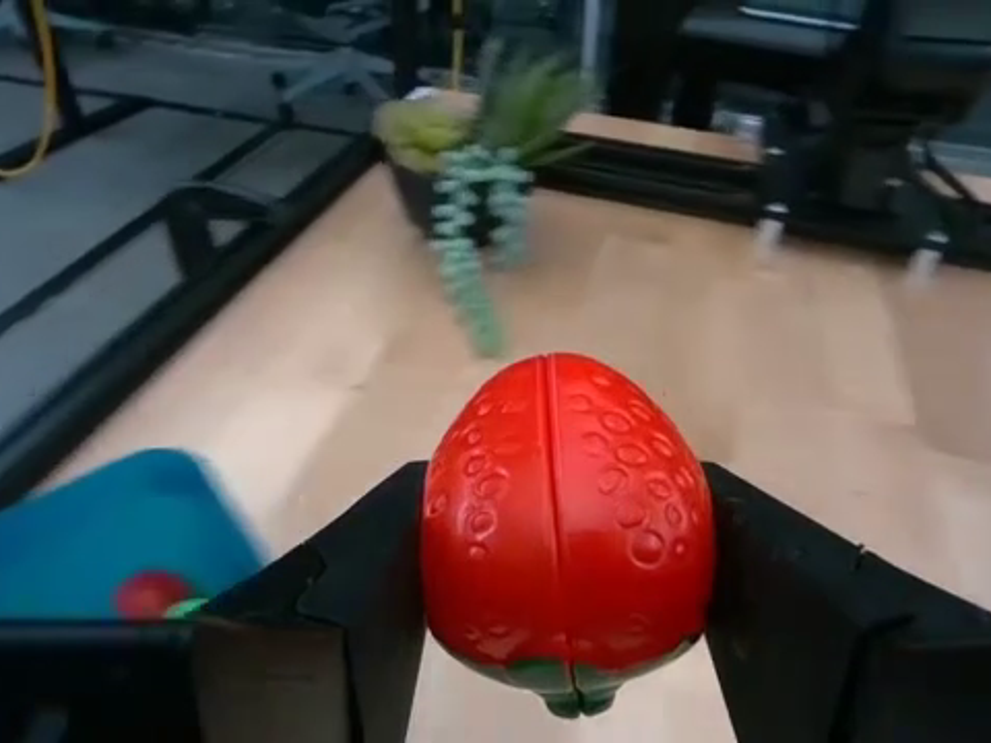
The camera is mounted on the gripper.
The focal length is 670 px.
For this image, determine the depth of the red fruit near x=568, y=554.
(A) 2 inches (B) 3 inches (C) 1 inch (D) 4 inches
B

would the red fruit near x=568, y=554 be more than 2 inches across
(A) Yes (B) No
B

